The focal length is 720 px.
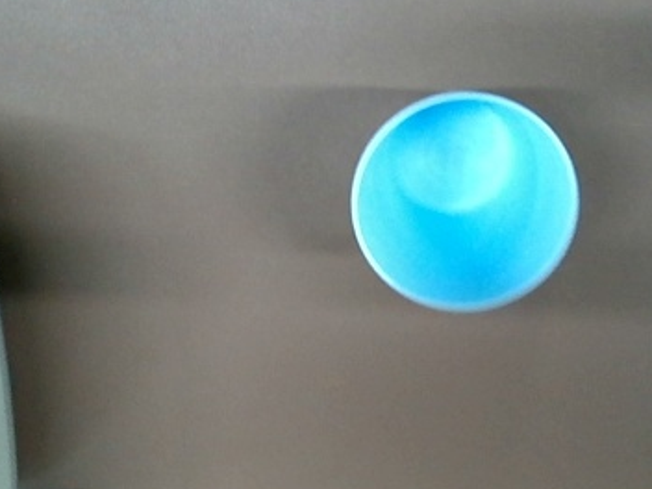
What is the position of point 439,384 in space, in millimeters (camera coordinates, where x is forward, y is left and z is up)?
(362, -58, -71)

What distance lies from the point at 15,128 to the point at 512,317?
0.828ft

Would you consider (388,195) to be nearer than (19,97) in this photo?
Yes

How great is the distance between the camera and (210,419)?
15.10 inches

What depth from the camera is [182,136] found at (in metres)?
0.33

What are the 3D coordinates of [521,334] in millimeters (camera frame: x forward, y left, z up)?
(348, -96, -44)

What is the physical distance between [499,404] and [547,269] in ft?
0.44

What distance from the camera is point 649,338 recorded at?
341 mm

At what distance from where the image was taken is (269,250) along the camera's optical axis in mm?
348

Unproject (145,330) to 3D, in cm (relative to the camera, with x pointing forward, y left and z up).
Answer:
(37.0, 9.2, -4.4)

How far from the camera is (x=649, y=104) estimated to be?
306mm

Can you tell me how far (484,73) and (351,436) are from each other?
196 mm

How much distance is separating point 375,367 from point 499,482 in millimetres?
95

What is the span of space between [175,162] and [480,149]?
0.14m

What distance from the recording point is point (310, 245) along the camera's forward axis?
0.34 m

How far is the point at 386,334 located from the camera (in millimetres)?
356

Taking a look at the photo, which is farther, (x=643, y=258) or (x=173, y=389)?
(x=173, y=389)

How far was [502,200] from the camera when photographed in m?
0.31

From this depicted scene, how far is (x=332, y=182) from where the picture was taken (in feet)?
1.09

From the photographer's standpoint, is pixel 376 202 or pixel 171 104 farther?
pixel 171 104

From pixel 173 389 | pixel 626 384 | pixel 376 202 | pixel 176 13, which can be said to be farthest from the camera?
pixel 173 389

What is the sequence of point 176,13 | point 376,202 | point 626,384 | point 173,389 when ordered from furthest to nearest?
point 173,389, point 626,384, point 176,13, point 376,202

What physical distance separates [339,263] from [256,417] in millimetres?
99
